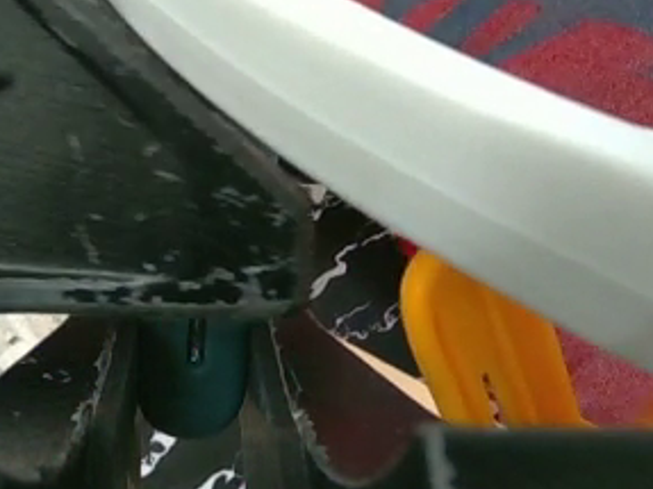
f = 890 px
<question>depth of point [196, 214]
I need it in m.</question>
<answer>approx. 0.09 metres</answer>
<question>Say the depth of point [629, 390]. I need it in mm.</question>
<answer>approx. 427 millimetres</answer>
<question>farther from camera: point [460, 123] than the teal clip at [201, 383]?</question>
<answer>no</answer>
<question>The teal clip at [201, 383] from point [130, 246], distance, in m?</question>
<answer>approx. 0.03 metres</answer>
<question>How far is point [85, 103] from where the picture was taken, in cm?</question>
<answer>approx. 8 centimetres</answer>
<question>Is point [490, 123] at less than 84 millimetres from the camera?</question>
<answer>yes</answer>
